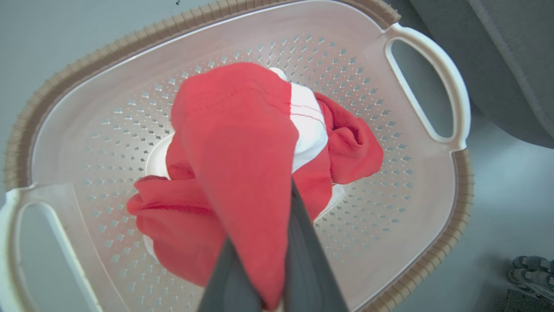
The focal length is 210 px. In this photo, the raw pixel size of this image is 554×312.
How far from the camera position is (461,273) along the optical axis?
32.6cm

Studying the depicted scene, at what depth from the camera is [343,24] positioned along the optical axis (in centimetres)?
18.9

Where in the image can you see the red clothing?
(233, 143)

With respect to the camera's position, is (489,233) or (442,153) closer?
(442,153)

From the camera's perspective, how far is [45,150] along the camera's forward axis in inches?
5.07

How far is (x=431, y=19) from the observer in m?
0.306

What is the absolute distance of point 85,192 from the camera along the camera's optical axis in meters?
0.157

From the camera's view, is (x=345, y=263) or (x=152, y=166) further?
(x=152, y=166)

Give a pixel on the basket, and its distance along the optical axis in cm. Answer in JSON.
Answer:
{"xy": [130, 39], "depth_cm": 13.5}

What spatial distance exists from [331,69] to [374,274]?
200 mm

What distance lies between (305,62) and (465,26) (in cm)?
22.0

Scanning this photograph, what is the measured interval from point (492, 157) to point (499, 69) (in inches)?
7.23

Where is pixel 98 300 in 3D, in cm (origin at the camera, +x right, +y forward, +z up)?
(-11.5, 12.9, -9.8)

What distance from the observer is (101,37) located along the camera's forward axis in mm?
287

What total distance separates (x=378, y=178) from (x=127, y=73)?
25.7 centimetres

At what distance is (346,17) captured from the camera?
183mm

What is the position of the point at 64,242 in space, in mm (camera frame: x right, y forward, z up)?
(-135, 126, -59)

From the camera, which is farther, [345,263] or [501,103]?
[501,103]

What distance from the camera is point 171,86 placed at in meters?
0.189
